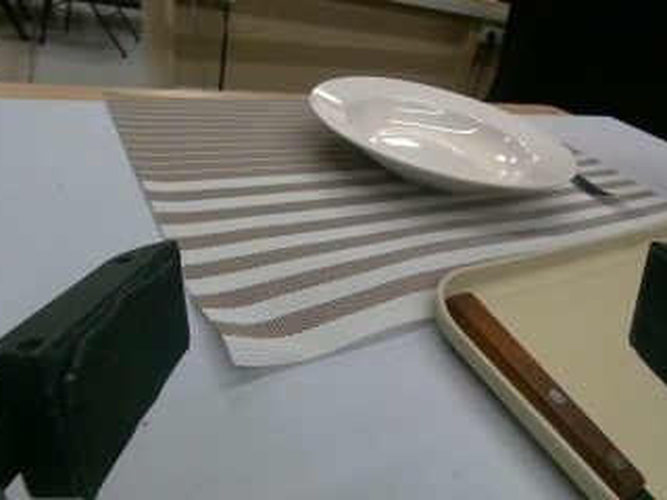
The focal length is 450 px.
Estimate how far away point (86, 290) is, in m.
0.069
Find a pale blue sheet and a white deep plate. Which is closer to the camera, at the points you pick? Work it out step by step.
Pale blue sheet: at (13, 196), depth ≈ 22.0 cm
White deep plate: at (436, 130), depth ≈ 41.6 cm
Depths: 22.0 < 41.6
Closer: pale blue sheet
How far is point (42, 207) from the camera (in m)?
0.218
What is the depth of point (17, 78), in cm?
211.4
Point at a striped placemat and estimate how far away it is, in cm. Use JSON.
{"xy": [315, 223], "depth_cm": 25.7}
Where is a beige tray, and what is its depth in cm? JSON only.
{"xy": [563, 303], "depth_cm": 24.0}
